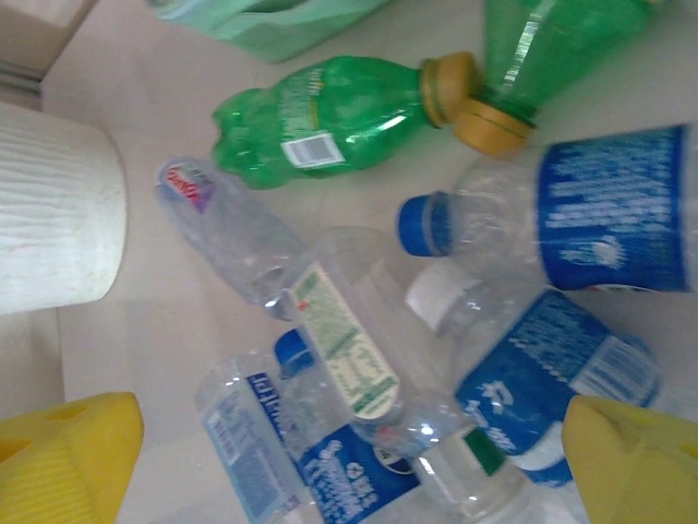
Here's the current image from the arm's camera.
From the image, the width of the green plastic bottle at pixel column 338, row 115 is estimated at 55 mm.
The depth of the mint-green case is 258 mm.
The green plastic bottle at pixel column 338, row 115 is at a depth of 206 mm.
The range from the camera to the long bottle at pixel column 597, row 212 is 134 mm.
